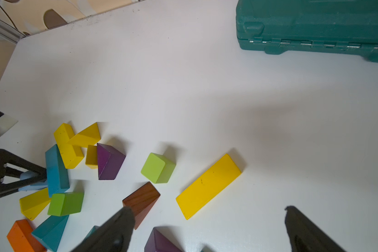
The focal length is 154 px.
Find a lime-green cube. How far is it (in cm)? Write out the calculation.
Location: (157, 167)
Endpoints: (145, 163), (171, 176)
Size in pixels = sqrt((171 - 145)^2 + (176 - 163)^2) = 29 px
Real size ≈ 4.0 cm
Distance = focal length * real size / size in pixels = 154 * 4.0 / 29 = 21.2 cm
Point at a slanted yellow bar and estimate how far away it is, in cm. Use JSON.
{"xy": [208, 186], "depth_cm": 19.9}
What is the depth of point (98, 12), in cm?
43.1
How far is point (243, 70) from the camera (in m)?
0.248
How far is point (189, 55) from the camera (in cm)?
28.8
